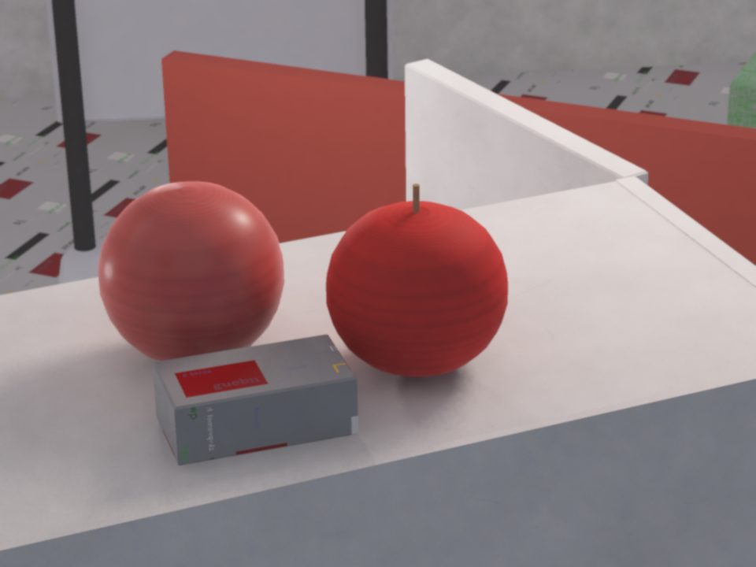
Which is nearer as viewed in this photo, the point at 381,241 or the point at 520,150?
the point at 381,241

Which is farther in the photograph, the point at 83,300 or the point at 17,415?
the point at 83,300

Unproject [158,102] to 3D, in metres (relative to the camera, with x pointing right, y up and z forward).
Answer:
(-0.273, 0.225, 2.508)

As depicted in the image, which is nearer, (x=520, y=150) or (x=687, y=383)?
(x=687, y=383)

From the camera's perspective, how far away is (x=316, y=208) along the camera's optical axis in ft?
4.945

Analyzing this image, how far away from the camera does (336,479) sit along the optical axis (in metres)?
0.664

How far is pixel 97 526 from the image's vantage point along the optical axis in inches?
25.10

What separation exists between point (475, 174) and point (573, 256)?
0.595ft

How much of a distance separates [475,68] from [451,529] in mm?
3784

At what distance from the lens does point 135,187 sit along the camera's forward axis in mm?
3913

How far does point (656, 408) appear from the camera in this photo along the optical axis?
70.5cm

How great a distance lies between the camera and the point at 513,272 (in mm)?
797

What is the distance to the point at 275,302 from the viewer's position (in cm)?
71.5

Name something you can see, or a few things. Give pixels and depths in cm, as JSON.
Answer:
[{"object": "box", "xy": [255, 398], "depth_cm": 66.7}]

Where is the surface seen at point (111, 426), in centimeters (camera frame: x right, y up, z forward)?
(-9.2, -4.9, 69.4)

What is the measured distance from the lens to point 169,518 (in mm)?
645

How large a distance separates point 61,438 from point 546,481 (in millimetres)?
168

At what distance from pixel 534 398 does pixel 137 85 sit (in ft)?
6.057
